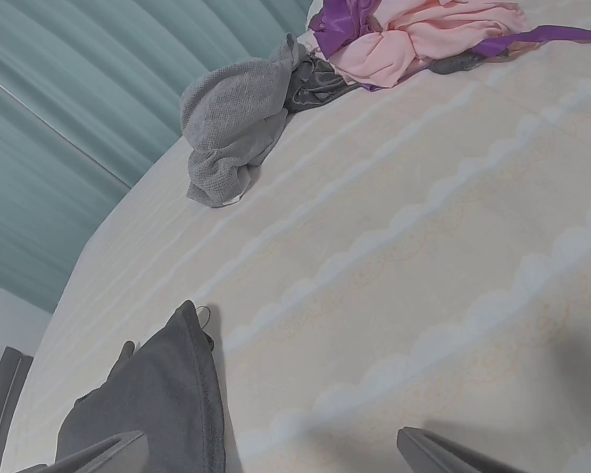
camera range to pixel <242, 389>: 152 mm.
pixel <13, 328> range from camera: 1498 mm.
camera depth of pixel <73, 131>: 1230 mm.
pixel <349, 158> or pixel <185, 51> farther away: Pixel <185, 51>.
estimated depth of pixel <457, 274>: 127 mm.
